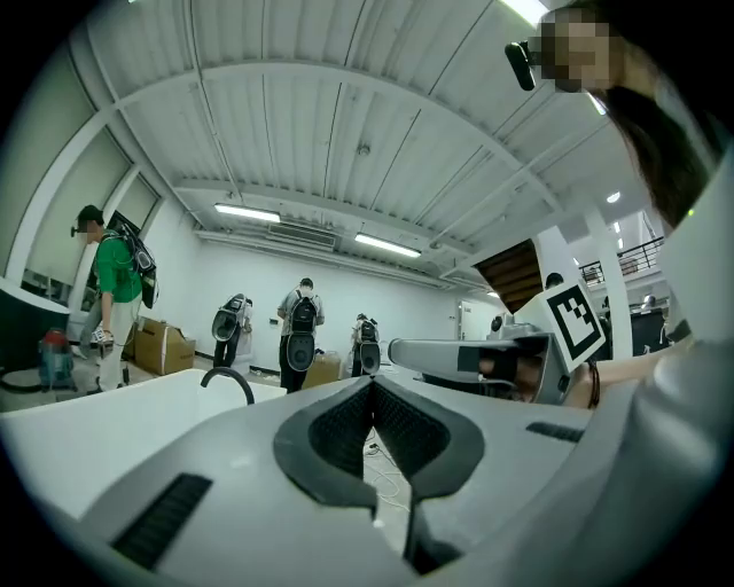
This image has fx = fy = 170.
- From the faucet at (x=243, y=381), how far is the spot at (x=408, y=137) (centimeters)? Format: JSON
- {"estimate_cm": 228}
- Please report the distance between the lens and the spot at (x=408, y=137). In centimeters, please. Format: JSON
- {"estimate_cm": 142}
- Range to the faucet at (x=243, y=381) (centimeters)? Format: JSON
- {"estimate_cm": 44}
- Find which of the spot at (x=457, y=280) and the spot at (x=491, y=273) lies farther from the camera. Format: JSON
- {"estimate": "spot at (x=457, y=280)"}
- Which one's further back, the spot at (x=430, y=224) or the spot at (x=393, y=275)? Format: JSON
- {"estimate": "spot at (x=393, y=275)"}
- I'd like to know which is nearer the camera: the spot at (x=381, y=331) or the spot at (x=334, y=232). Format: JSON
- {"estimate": "spot at (x=334, y=232)"}
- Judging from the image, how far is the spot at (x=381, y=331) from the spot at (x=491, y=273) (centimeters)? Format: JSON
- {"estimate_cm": 279}
